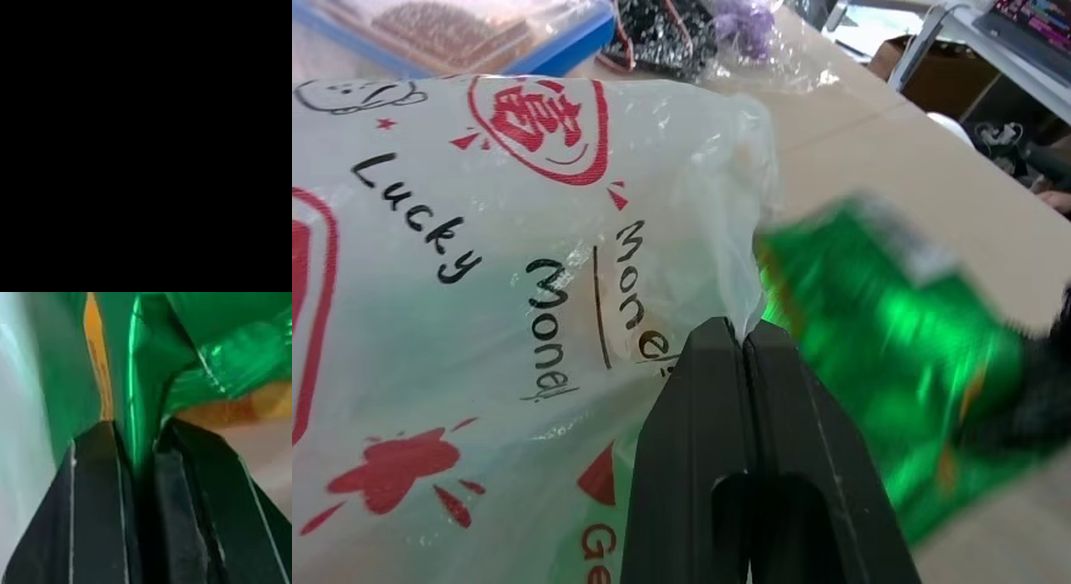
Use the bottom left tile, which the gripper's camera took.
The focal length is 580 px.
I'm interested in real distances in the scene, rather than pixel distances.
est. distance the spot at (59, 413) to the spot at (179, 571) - 6.7cm
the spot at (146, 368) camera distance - 8.1cm
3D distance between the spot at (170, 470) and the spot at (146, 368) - 1.5cm
